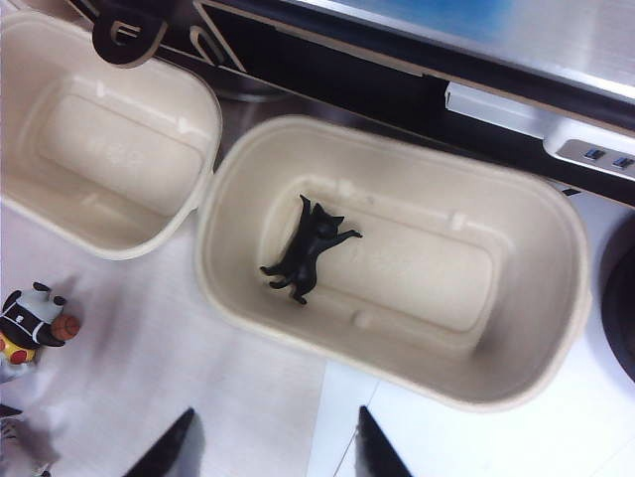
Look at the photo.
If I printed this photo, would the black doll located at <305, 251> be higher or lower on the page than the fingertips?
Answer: higher
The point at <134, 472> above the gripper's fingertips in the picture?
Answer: no
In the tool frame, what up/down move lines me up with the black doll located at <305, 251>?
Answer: 0.06 m down
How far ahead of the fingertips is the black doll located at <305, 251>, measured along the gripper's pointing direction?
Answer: 0.16 m
